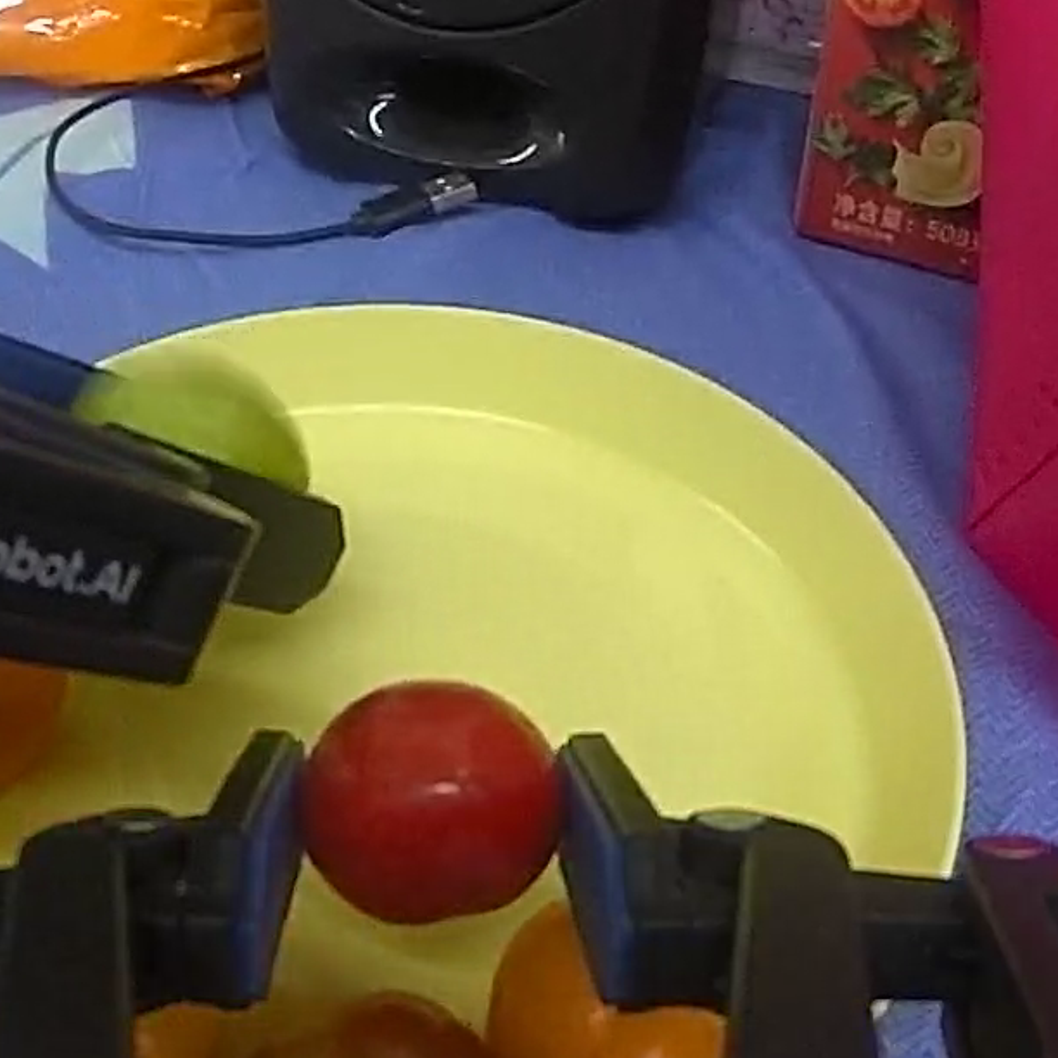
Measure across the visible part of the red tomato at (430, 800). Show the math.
Real span ~ 2.5 cm
Edges: (430, 683), (430, 922)
Apparent span = 922 - 683 = 239 px
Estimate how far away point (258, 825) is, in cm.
10.9
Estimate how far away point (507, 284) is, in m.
0.309
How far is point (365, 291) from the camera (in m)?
0.308
